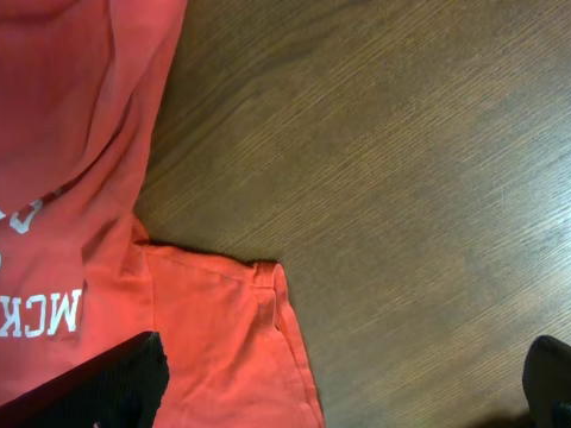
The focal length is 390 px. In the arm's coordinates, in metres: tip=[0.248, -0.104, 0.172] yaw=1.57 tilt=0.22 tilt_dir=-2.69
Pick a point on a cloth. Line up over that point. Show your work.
Cloth: pixel (75, 285)
Going straight down, the gripper lands at: (371, 202)
Offset right in the picture ≈ -0.217 m
Offset up in the picture ≈ -0.063 m
Picture right, in the arm's axes = (cos(yaw), sin(yaw)) = (cos(1.57), sin(1.57)) = (0.001, 1.000)
Picture up, in the arm's axes = (-sin(yaw), cos(yaw)) = (-1.000, 0.001)
Move = offset right × picture right + offset up × picture up = -0.217 × (0.001, 1.000) + (-0.063) × (-1.000, 0.001) = (0.063, -0.217) m
Goal = tip + move = (0.248, -0.104) + (0.063, -0.217) = (0.311, -0.321) m
Length of the move = √(0.063² + (-0.217)²) = 0.226 m
Lined up to begin with (within 0.02 m)? 0.226 ≥ 0.02, so no
